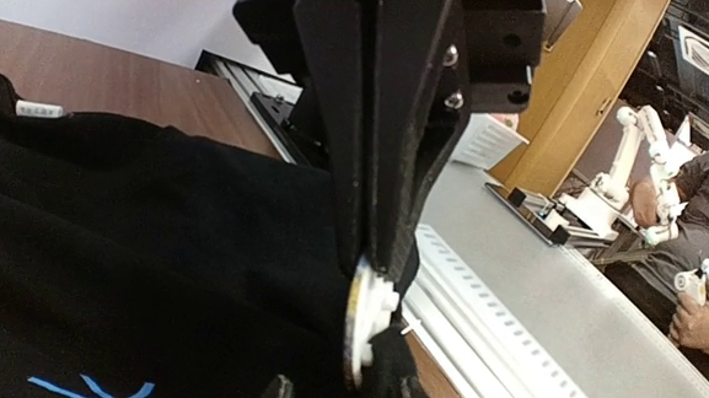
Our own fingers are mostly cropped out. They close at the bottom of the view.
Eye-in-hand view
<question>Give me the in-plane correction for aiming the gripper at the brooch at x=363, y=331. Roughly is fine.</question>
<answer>4 millimeters right and 13 millimeters up to line up with the brooch at x=363, y=331.</answer>
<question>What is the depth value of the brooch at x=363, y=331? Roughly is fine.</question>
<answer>Roughly 97 millimeters.</answer>
